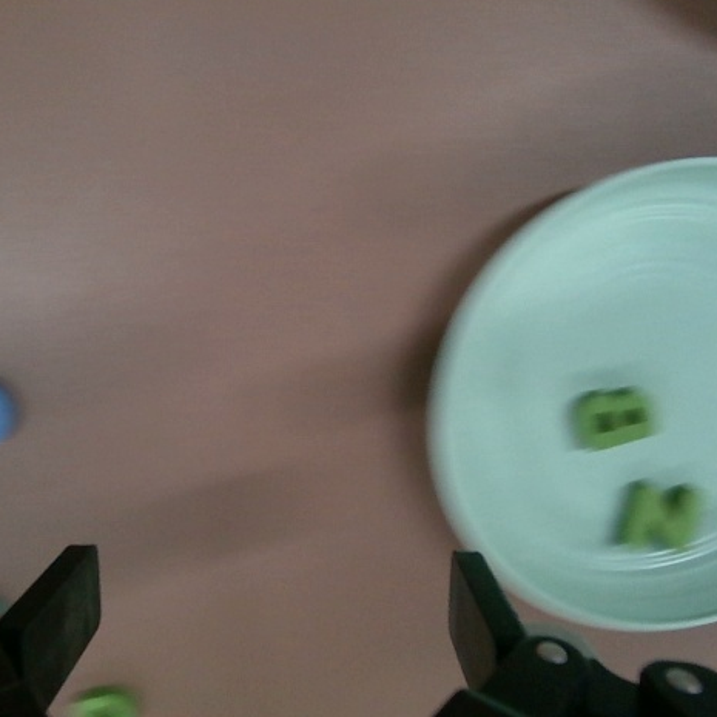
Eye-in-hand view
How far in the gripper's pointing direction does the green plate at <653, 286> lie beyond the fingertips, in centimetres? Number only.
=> 8.4
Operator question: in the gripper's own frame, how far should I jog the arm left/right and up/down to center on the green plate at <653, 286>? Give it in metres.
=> 0.148 right; 0.083 up
